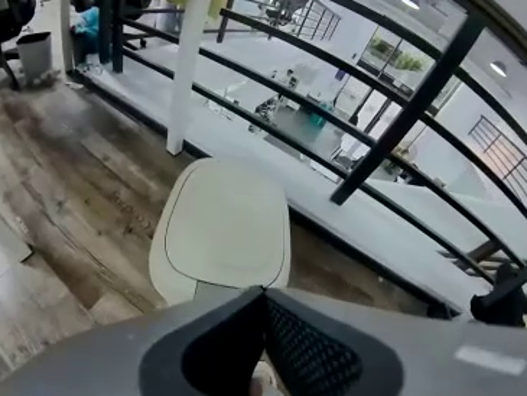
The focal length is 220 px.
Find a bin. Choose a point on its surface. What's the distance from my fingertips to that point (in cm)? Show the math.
Where the fingertips would meet: at (270, 281), depth: about 11.0 cm
Bin: at (221, 226), depth: about 33.9 cm
Ahead = object depth - fingertip depth = 33.9 - 11.0 = 22.9 cm
Right of the fingertips: about -6.2 cm
Down from the fingertips: about 1.7 cm
Straight-line distance = sqrt(ahead^2 + right^2 + down^2) = sqrt(22.9^2 + (-6.2)^2 + 1.7^2) = 23.8 cm
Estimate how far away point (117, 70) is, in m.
1.101
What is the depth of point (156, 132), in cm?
102.2
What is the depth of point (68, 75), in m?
1.117
